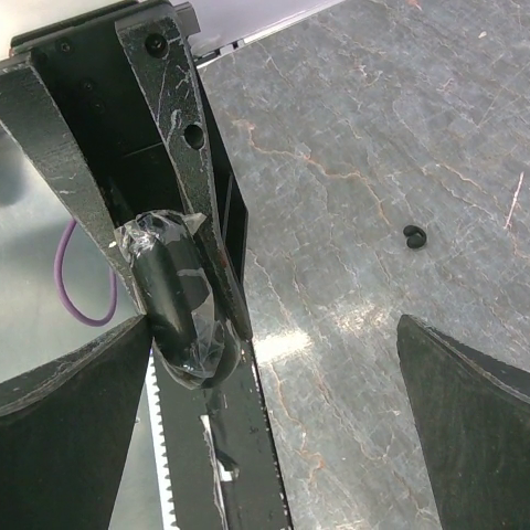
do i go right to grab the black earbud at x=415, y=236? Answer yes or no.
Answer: Yes
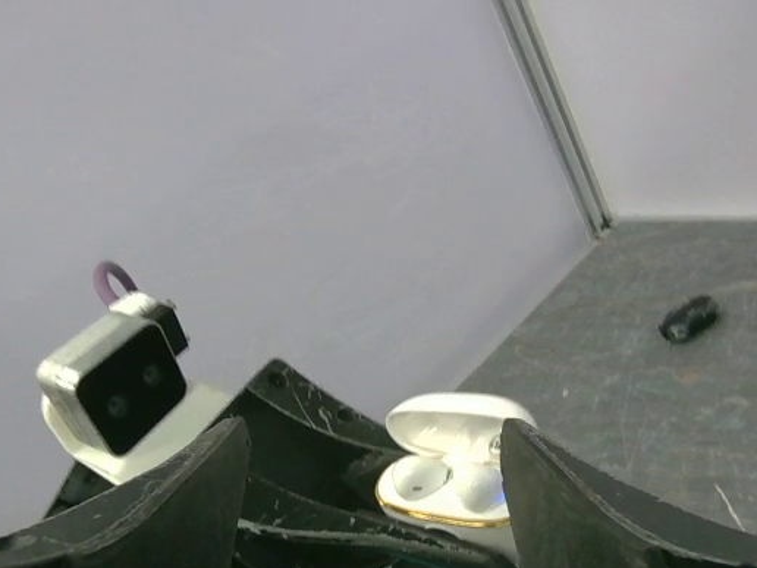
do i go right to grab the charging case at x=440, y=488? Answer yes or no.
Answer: Yes
